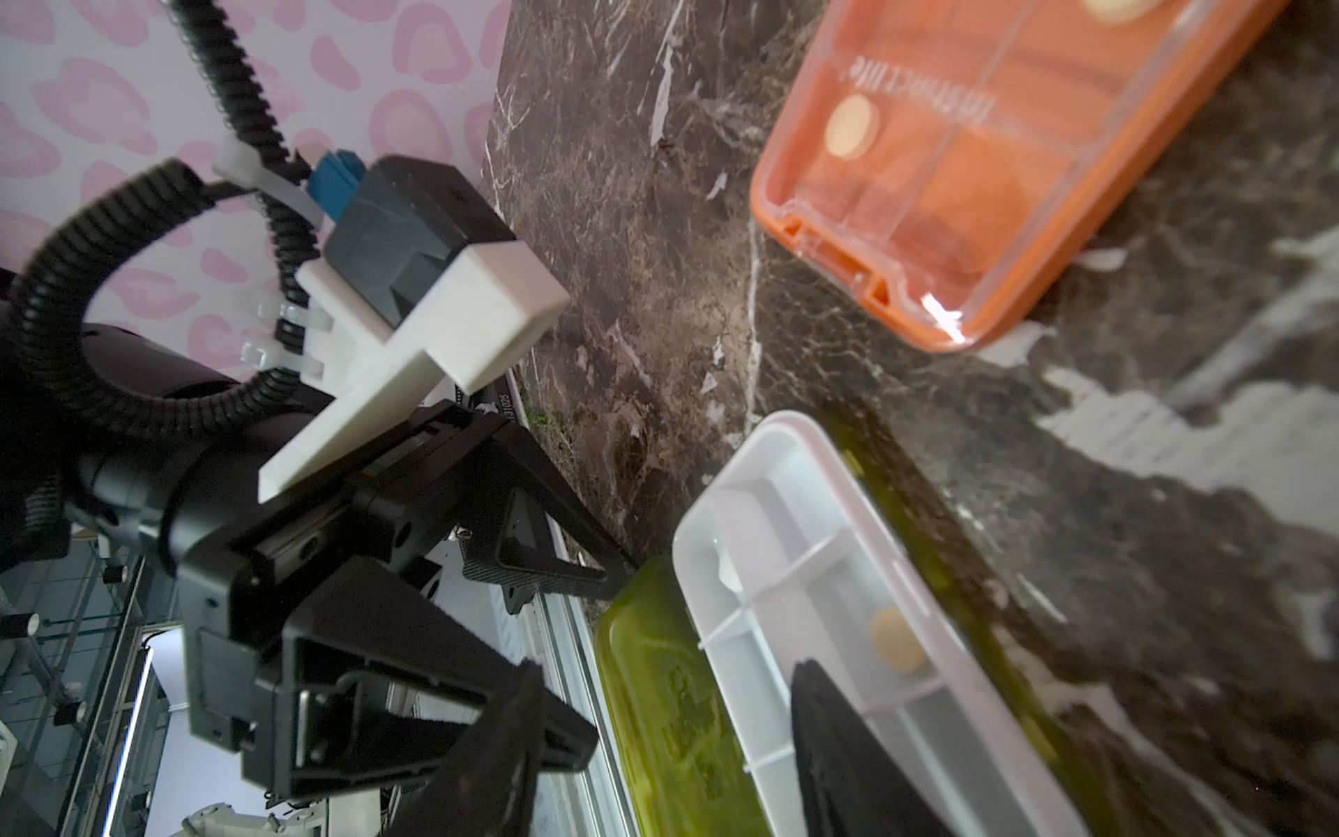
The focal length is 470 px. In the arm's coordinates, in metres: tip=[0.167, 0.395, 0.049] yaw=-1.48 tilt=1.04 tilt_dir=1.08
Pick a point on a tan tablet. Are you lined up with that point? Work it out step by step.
Tan tablet: pixel (898, 642)
Spot straight below the gripper: (756, 654)
Gap right in the picture ≈ 0.023 m
Gap up in the picture ≈ 0.005 m
Picture right, in the arm's axes = (cos(yaw), sin(yaw)) = (cos(-1.48), sin(-1.48)) = (0.091, -0.996)
Picture up, in the arm's axes = (-sin(yaw), cos(yaw)) = (0.996, 0.091)
Move = gap right · picture right + gap up · picture up = 0.023 · (0.091, -0.996) + 0.005 · (0.996, 0.091) = (0.007, -0.022) m
Target = tip + move = (0.167, 0.395) + (0.007, -0.022) = (0.174, 0.373) m
Length of the move = √(0.007² + (-0.022)²) = 0.023 m
Lined up (within 0.02 m)? 0.023 ≥ 0.02, so no
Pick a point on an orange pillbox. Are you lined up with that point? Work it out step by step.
Orange pillbox: pixel (1014, 158)
Spot straight below the gripper: (756, 654)
Gap right in the picture ≈ 0.049 m
Gap up in the picture ≈ 0.091 m
Picture right, in the arm's axes = (cos(yaw), sin(yaw)) = (cos(-1.48), sin(-1.48)) = (0.091, -0.996)
Picture up, in the arm's axes = (-sin(yaw), cos(yaw)) = (0.996, 0.091)
Move = gap right · picture right + gap up · picture up = 0.049 · (0.091, -0.996) + 0.091 · (0.996, 0.091) = (0.095, -0.041) m
Target = tip + move = (0.167, 0.395) + (0.095, -0.041) = (0.262, 0.354) m
Length of the move = √(0.095² + (-0.041)²) = 0.103 m
Lined up (within 0.02 m)? 0.103 ≥ 0.02, so no
